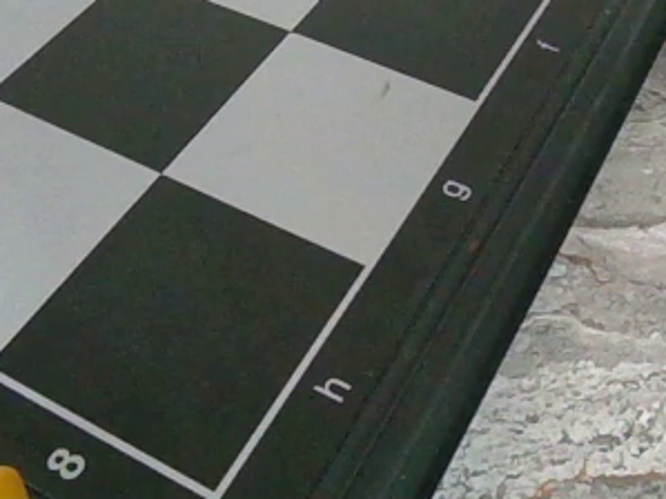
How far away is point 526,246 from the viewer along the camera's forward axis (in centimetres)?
14.2

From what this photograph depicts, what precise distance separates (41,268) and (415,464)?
0.07 meters

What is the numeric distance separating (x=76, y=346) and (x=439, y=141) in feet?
0.22

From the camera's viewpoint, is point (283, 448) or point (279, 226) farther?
point (279, 226)

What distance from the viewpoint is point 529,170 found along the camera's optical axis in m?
0.15

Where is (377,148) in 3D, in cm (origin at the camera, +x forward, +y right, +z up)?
(15.1, 0.8, 1.8)

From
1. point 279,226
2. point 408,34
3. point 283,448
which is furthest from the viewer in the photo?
point 408,34

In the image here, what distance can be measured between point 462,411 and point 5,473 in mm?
88

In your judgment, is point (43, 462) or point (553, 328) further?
point (553, 328)

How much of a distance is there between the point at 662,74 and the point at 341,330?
125 millimetres

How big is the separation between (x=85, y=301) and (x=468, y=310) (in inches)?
2.28

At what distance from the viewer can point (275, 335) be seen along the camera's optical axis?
0.13 m

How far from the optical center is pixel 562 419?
16.2 cm

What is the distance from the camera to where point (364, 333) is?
13.1 centimetres

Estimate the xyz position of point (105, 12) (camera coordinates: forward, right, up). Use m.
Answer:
(0.176, -0.044, 0.047)

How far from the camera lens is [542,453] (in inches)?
6.25

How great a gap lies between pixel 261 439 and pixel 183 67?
0.08 m

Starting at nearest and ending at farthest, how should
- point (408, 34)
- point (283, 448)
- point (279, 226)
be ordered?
point (283, 448)
point (279, 226)
point (408, 34)

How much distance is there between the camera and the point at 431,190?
0.14 metres

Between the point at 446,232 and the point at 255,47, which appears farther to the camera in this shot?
the point at 255,47

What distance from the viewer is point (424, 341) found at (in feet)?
0.43

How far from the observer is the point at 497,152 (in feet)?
0.48

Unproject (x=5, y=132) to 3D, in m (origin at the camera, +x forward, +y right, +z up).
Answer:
(0.160, -0.057, 0.021)
